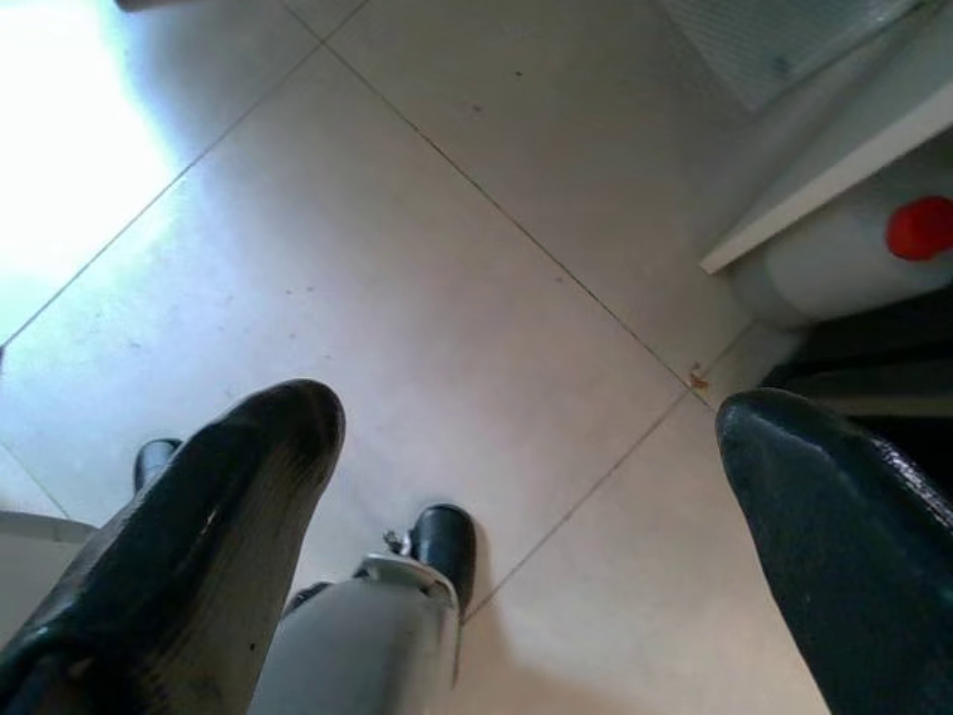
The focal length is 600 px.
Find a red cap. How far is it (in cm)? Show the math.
Position in the image: (925, 228)
Edges: (919, 200), (919, 259)
Size in pixels = 259 - 200 = 59 px
Actual size ~ 4.4 cm
Distance = focal length * actual size / size in pixels = 600 * 4.4 / 59 = 44.7 cm
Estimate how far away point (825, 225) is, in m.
0.499
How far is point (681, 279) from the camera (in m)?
0.674
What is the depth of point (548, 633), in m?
0.642
